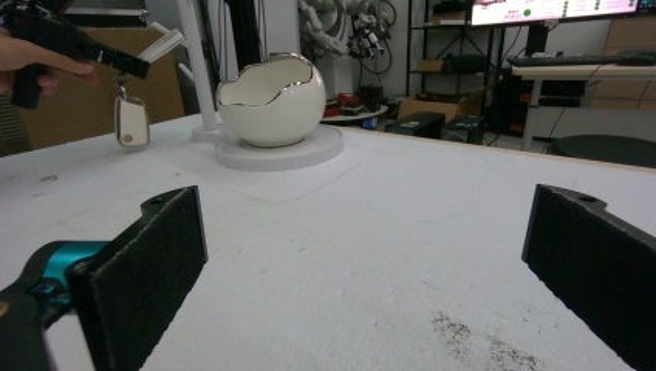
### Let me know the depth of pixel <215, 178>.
about 14.5 in

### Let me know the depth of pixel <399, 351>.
about 6.1 in

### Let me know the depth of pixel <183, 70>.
about 20.2 in

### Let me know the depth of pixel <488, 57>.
about 104.9 in

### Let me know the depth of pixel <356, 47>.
about 123.6 in

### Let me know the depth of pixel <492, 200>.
about 11.3 in

